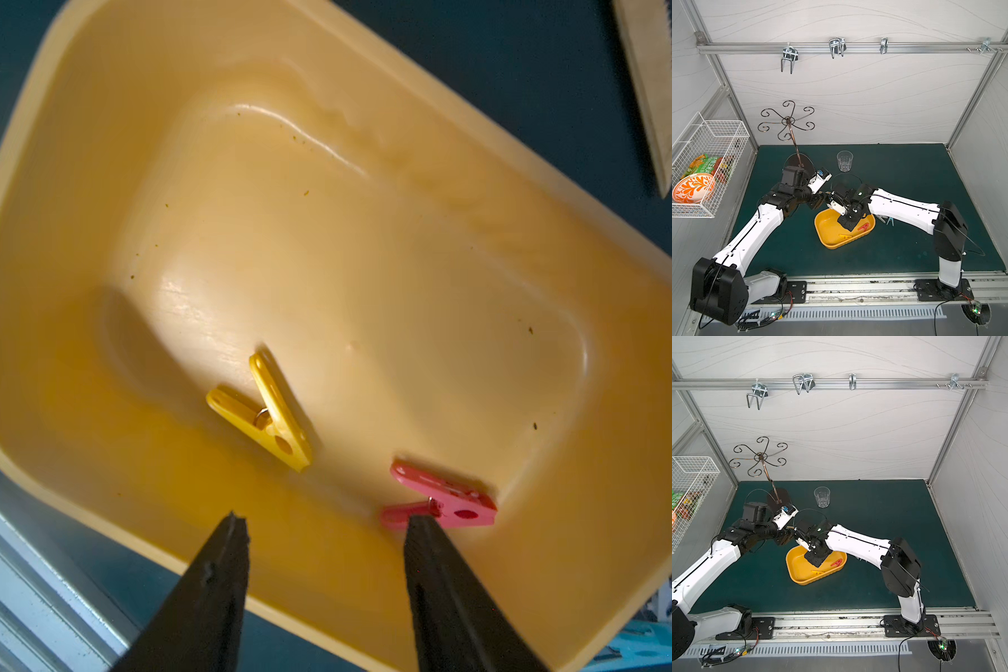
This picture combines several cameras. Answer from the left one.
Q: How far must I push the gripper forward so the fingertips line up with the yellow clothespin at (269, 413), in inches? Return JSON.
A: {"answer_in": 3.2}
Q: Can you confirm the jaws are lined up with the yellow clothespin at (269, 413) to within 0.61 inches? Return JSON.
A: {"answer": false}
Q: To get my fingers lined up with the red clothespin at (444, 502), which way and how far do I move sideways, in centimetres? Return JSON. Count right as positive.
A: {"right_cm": 6.1}
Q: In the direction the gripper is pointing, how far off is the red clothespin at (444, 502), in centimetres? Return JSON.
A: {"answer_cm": 7.3}
